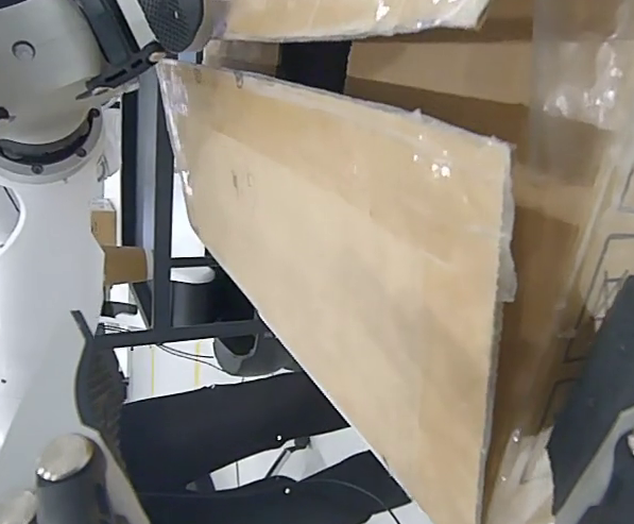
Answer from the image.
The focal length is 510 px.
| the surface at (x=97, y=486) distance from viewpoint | 3.1 inches |
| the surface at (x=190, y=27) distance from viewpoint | 8.0 inches |
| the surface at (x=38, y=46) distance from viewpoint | 8.5 inches |
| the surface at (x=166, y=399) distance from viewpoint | 41.8 inches |
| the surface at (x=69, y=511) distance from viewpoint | 2.9 inches |
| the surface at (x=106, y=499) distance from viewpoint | 3.0 inches |
